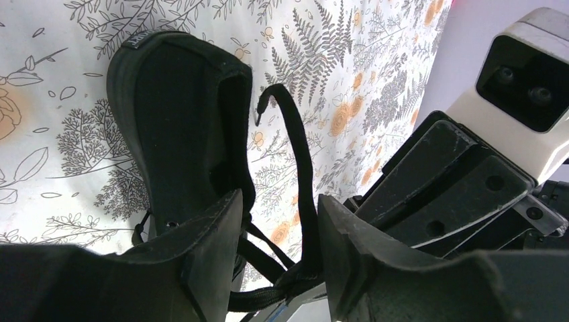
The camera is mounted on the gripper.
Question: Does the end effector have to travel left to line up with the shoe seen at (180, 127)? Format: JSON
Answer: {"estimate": true}

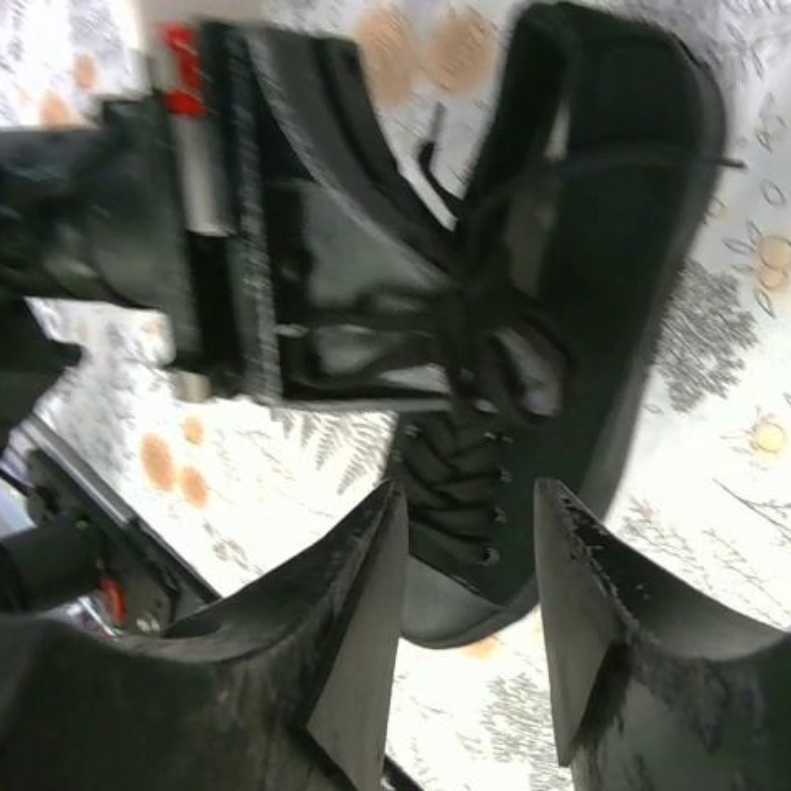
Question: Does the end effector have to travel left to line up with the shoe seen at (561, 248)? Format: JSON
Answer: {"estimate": false}

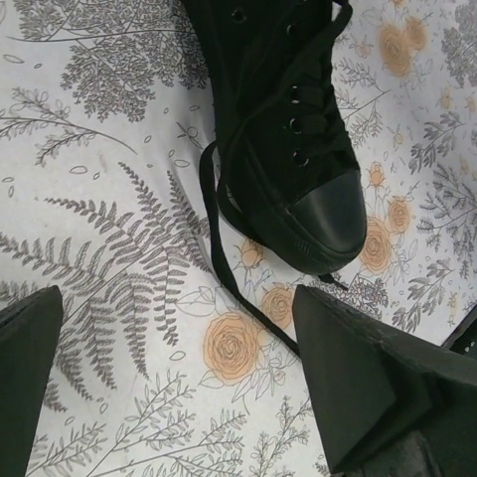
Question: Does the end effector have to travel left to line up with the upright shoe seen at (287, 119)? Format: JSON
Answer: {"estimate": false}

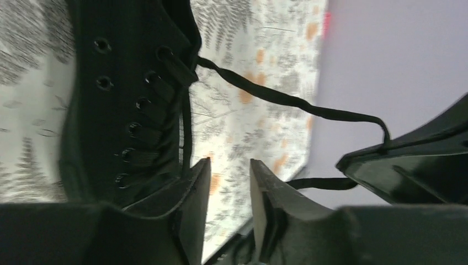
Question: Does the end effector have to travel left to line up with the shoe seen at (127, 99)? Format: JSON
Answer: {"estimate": true}

